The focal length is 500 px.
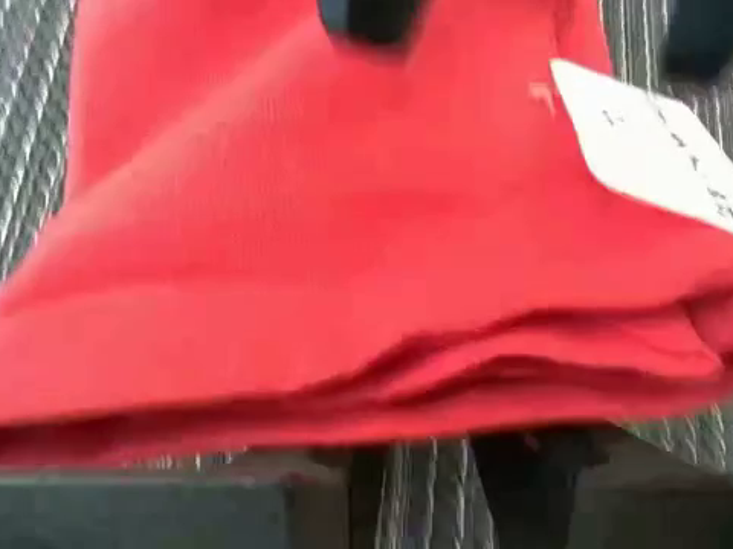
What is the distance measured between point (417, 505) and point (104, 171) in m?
0.103

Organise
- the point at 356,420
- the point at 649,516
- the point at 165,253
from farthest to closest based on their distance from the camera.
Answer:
the point at 165,253 → the point at 356,420 → the point at 649,516

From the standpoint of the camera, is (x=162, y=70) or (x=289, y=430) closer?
(x=289, y=430)

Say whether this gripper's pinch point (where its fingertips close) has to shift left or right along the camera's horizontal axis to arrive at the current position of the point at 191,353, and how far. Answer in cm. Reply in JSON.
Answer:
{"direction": "left", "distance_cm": 4.2}

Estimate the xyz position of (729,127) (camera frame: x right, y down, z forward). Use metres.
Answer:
(0.109, -0.044, 0.144)

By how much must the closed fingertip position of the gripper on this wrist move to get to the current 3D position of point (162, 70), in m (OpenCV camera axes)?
(-0.064, -0.071, 0.015)

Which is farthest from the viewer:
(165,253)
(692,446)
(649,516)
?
(692,446)

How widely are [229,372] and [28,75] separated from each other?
0.325 ft

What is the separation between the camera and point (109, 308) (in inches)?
3.43

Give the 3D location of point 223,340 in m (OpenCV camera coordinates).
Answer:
(-0.024, 0.011, 0.083)

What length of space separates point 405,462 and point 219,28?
0.116 meters

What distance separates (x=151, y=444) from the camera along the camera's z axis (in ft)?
0.262

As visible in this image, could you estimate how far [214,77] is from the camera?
0.405ft

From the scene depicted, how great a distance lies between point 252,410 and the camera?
0.078 metres

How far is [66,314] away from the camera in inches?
3.39

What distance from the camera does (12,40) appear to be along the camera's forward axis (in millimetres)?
124

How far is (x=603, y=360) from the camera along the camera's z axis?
7.5cm

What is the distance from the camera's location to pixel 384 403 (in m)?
0.073

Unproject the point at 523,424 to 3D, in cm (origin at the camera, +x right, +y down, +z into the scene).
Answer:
(2.2, 2.2, 7.0)

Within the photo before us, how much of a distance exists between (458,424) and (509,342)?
15 mm

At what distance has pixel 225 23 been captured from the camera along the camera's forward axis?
0.126 meters

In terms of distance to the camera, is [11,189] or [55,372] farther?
[11,189]

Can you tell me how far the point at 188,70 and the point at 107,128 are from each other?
24 mm

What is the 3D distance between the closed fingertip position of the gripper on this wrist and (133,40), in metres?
0.105

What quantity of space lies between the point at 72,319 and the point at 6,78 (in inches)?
2.99
